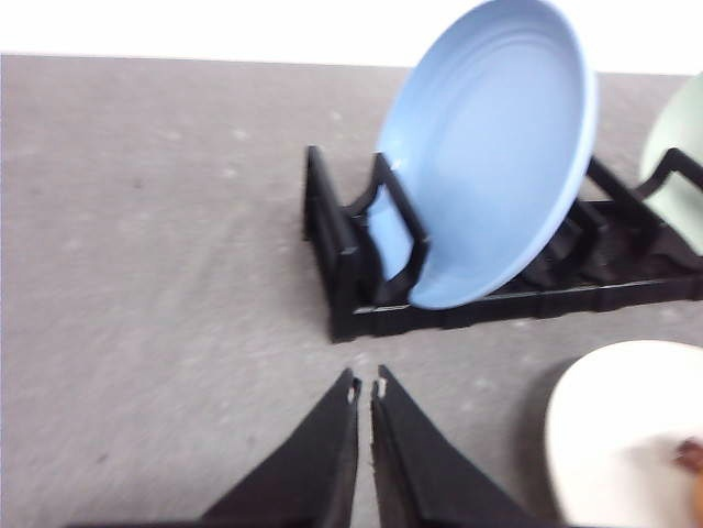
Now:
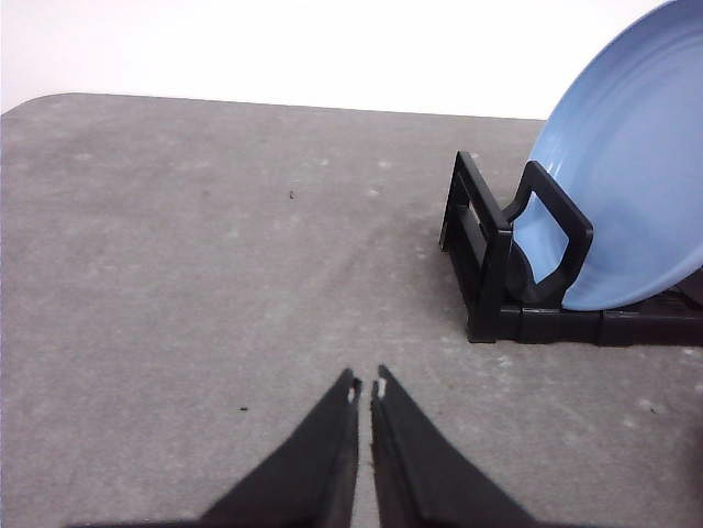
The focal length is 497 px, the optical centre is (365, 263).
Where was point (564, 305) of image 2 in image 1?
[411, 303]
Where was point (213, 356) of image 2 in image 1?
[63, 404]
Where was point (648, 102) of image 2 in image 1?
[481, 96]
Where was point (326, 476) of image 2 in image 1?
on the gripper
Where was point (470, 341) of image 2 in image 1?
[331, 342]
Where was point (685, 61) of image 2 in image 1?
[512, 58]
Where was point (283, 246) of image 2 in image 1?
[133, 254]
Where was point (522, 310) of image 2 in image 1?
[373, 310]
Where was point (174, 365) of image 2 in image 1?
[19, 421]
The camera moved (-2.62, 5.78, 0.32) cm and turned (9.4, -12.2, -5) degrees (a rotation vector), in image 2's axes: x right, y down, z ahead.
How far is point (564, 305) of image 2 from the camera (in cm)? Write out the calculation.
Same point in image 1: (411, 303)
Lens distortion: small
Corrected for the turn = (411, 303) rotated by (-9.4, 12.2, 5) degrees = (517, 400)
Shift in y = 400 - 305 = 95 px
Pixels from centre = 400 - 263 = 137 px
Depth = (focal length · move down - pixels from centre · move ahead) / shift = (497 · 5.78 - 137 · 0.32) / 95 = (2872.66 - 43.84) / 95 = 2828.82 / 95 = 29.8 cm
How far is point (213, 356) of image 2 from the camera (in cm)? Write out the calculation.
Same point in image 1: (63, 404)
Lens distortion: small
Corrected for the turn = (63, 404) rotated by (-9.4, 12.2, 5) degrees = (168, 456)
Shift in y = 456 - 356 = 100 px
Pixels from centre = 456 - 263 = 193 px
Depth = (focal length · move down - pixels from centre · move ahead) / shift = (497 · 5.78 - 193 · 0.32) / 100 = (2872.66 - 61.76) / 100 = 2810.9 / 100 = 28.1 cm
